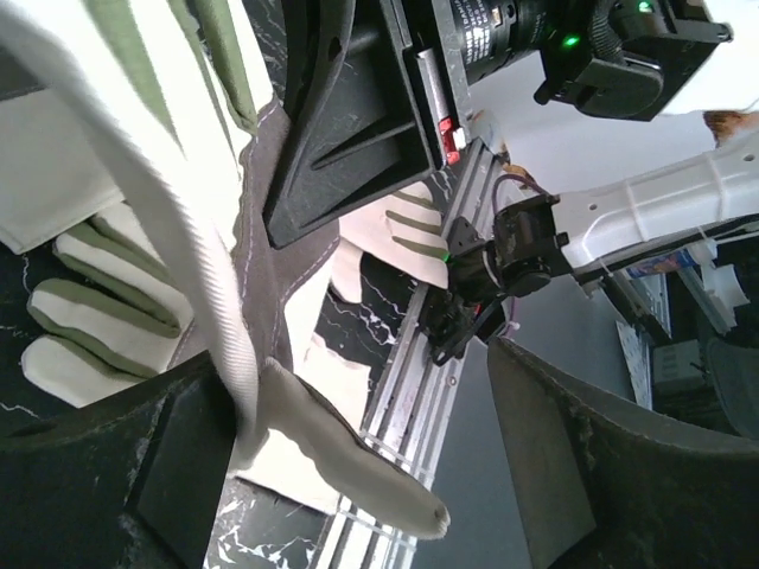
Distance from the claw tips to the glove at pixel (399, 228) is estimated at 38.3cm.
